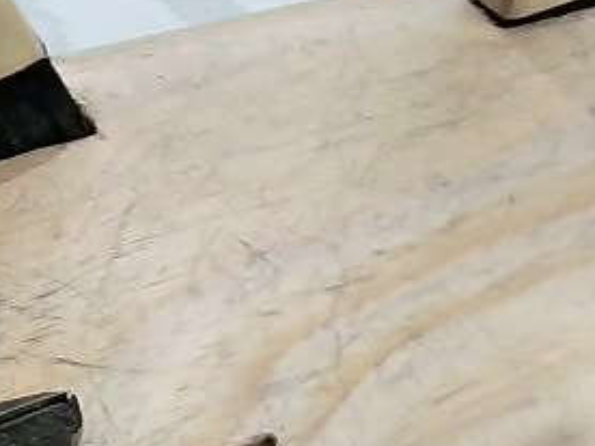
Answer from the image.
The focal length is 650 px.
In this image, the depth of the surface at (123, 76) is roughly 17.2 cm.
Measured from the camera, the surface at (531, 283) is 12.1 cm away.
The z-distance from the camera to the surface at (443, 412) is 10.0 cm.
